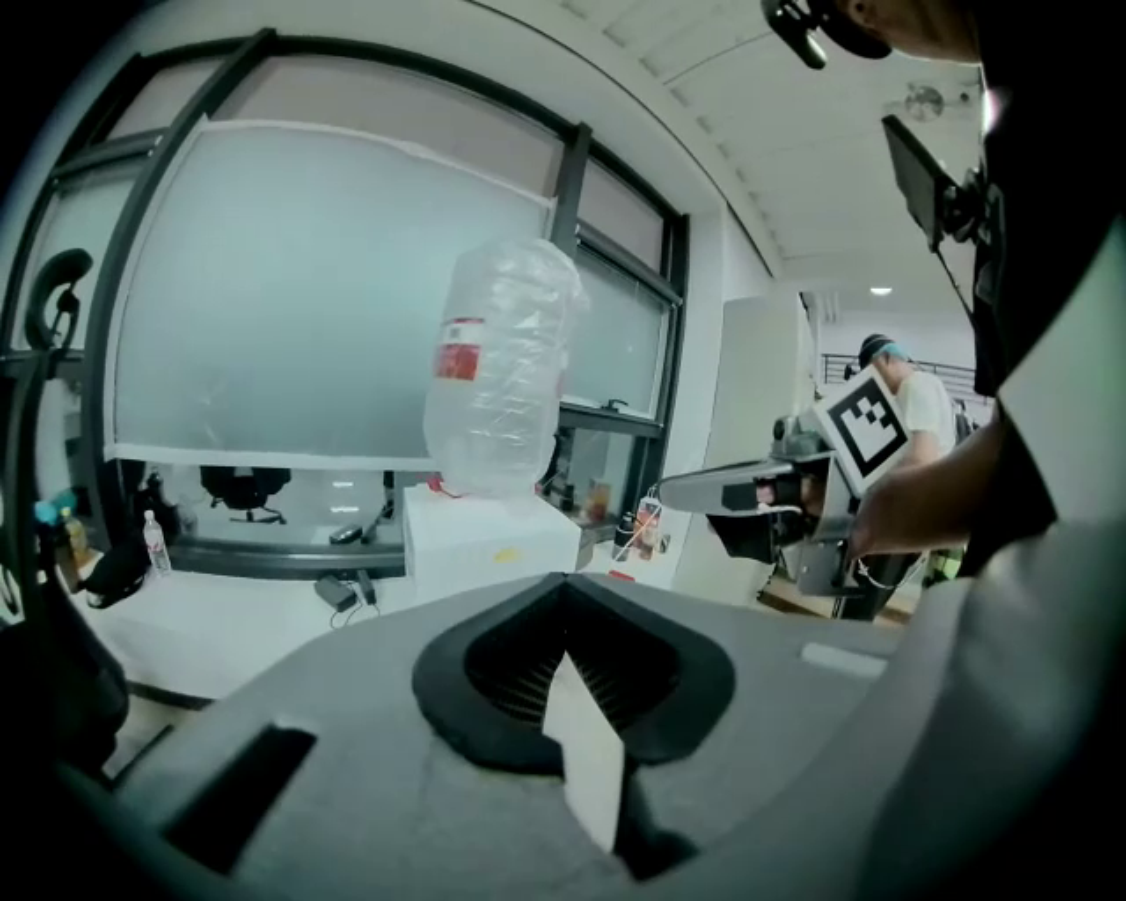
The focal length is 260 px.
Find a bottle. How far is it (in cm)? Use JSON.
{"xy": [514, 301], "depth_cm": 37.6}
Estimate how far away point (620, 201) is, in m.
1.234
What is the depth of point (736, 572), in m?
1.166
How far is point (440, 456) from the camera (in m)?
0.432
